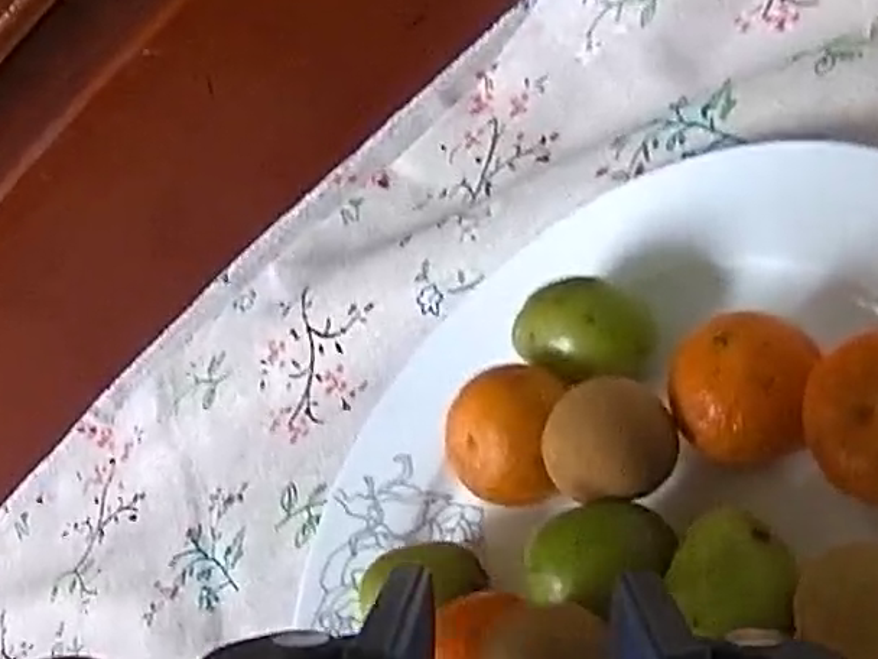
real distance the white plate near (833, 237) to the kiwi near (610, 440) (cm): 7.4
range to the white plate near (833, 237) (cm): 24.4
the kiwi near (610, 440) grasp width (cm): 3.0
